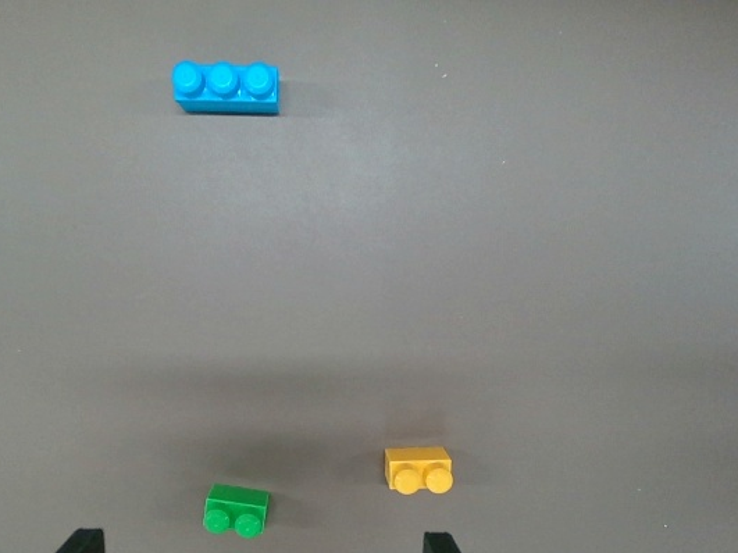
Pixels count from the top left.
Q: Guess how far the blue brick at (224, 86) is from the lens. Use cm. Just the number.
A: 47.5
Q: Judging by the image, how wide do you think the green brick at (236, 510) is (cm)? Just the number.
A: 4.6
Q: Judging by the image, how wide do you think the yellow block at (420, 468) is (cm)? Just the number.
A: 6.6
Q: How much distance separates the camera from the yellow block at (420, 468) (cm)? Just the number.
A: 53.9
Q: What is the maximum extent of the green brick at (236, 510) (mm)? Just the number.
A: 65
